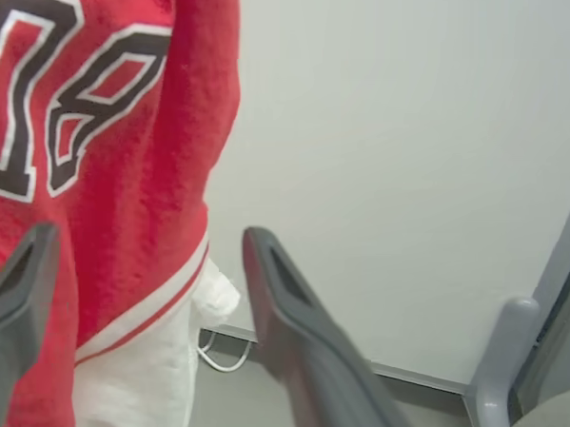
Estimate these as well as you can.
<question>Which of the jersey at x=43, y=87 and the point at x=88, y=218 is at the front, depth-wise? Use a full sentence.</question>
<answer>Looking at the jersey at x=43, y=87 and the point at x=88, y=218, what sits nearer the lens is the jersey at x=43, y=87.</answer>
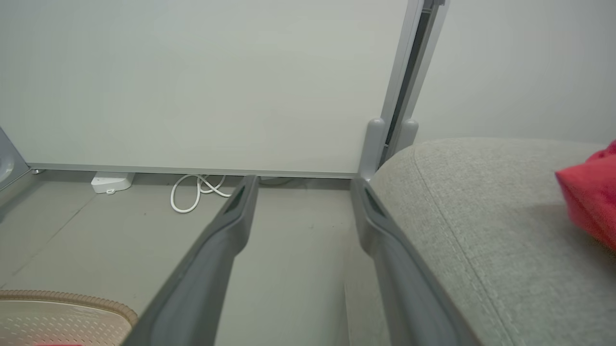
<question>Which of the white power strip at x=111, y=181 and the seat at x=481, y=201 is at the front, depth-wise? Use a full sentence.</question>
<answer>Looking at the white power strip at x=111, y=181 and the seat at x=481, y=201, what sits nearer the lens is the seat.</answer>
